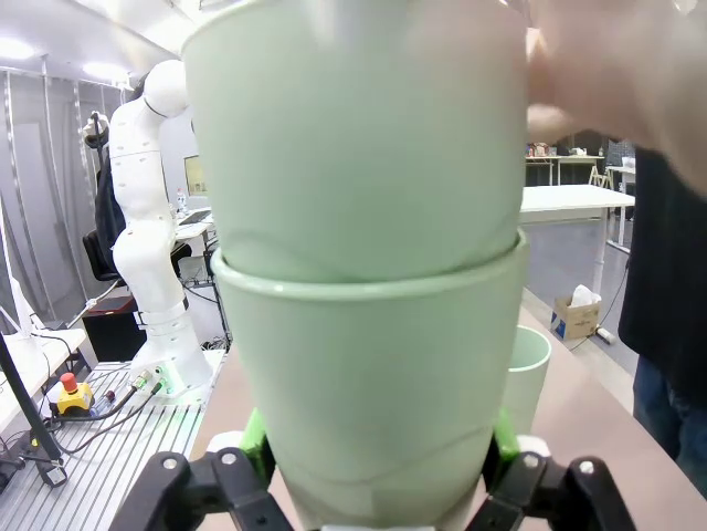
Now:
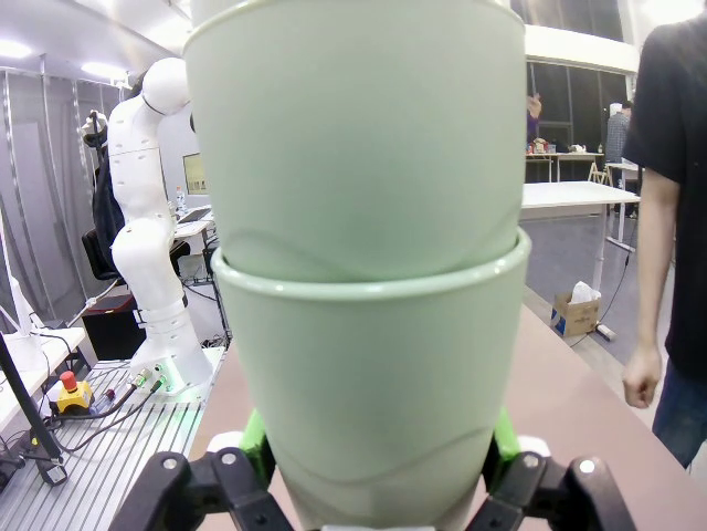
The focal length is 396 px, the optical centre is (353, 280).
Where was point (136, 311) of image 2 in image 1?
[136, 313]
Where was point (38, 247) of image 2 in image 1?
[38, 247]
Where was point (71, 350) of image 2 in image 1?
[71, 351]
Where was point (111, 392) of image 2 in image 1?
[111, 393]
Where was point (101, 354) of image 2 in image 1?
[101, 356]
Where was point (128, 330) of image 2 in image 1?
[129, 331]
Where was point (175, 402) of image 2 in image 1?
[175, 404]
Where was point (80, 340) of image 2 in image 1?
[80, 341]
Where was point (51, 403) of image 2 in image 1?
[51, 404]
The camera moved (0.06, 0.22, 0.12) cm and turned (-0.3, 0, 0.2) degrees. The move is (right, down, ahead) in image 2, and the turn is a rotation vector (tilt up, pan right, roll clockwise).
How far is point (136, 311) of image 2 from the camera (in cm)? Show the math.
In image 1: (136, 313)
Lens distortion: too large to triangulate
Depth ≈ 198.0 cm
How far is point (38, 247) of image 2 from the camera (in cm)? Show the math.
In image 1: (38, 247)
Lens distortion: too large to triangulate
Depth ≈ 295.4 cm
